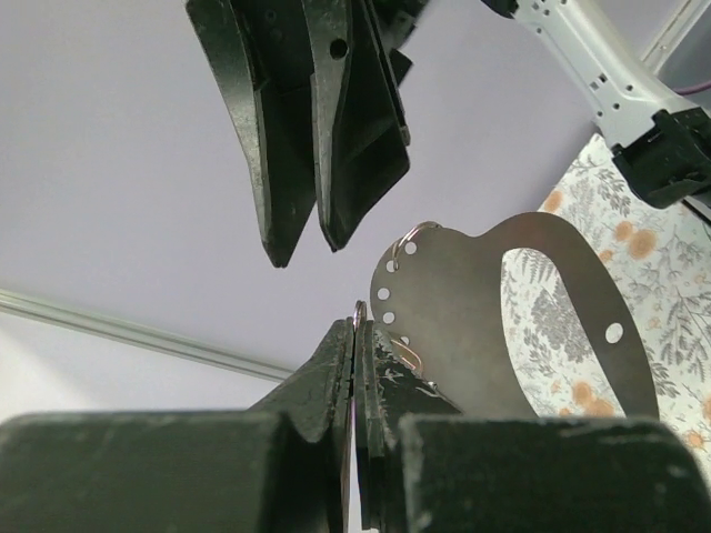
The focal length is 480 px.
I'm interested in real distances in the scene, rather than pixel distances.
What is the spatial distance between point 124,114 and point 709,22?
818 millimetres

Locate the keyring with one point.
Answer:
(360,313)

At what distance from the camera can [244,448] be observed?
3.2 centimetres

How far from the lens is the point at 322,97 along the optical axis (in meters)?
0.19

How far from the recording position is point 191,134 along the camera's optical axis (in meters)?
0.75

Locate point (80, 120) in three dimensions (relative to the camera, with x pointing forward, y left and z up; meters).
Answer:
(0.731, 0.416, 0.221)

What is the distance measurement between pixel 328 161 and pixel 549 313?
0.61 meters

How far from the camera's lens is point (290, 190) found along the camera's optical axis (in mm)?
207

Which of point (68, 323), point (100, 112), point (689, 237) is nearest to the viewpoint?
point (689, 237)

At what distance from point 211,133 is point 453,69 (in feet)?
1.25

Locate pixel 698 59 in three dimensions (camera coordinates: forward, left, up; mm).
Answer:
(595, -439, 266)

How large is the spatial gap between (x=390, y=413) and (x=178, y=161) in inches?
30.72

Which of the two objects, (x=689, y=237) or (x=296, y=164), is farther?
(x=689, y=237)

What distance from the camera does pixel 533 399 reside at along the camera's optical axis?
67.7cm

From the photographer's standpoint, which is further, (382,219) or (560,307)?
(382,219)

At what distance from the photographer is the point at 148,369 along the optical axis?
37.29 inches

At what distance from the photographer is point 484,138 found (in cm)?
76.4

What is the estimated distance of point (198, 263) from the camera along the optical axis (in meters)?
0.89
